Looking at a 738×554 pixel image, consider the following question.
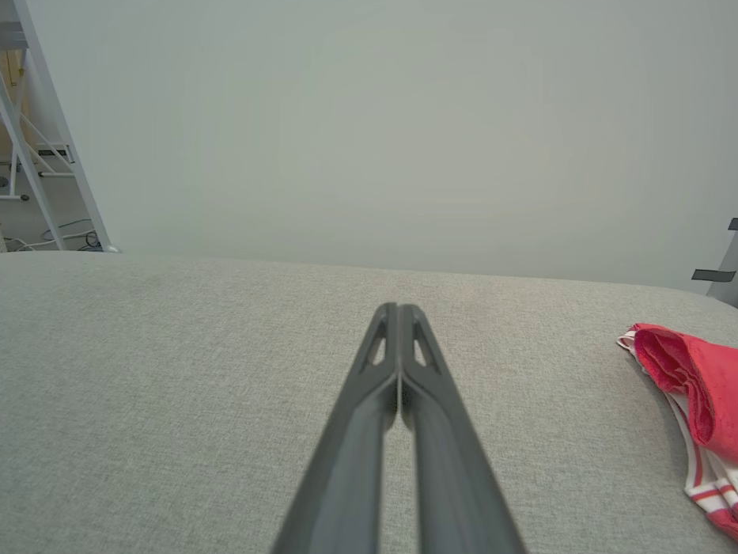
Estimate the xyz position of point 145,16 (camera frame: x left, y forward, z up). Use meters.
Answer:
(0.354, 0.612, 0.414)

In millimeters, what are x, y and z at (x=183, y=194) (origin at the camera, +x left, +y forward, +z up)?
(360, 759, 159)

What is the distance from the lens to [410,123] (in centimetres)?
61.1

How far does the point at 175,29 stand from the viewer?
0.612 metres

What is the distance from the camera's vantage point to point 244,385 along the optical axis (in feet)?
0.990

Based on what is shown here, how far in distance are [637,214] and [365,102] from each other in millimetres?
472

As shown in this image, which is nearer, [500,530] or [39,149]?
[500,530]

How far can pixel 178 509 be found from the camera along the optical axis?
221 millimetres

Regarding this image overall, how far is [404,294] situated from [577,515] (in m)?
0.260

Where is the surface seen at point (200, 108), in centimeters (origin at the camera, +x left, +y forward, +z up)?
(28.9, 66.9, 28.7)

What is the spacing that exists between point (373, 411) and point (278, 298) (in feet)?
1.169

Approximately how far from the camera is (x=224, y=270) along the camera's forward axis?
48.7 centimetres

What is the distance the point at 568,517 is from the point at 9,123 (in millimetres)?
1794

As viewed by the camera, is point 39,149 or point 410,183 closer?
point 410,183

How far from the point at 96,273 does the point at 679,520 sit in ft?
1.963

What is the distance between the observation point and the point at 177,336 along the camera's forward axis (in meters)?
0.356

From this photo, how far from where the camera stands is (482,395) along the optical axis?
286 mm

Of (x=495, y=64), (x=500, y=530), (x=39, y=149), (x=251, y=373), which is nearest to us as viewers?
(x=500, y=530)

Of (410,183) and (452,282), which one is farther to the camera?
(410,183)

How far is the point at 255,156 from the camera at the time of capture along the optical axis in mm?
689

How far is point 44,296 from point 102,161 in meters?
0.444

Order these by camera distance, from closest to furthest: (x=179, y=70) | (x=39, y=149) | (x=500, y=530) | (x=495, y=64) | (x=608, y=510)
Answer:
(x=500, y=530) → (x=608, y=510) → (x=495, y=64) → (x=179, y=70) → (x=39, y=149)

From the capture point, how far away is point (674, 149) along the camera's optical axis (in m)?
0.549
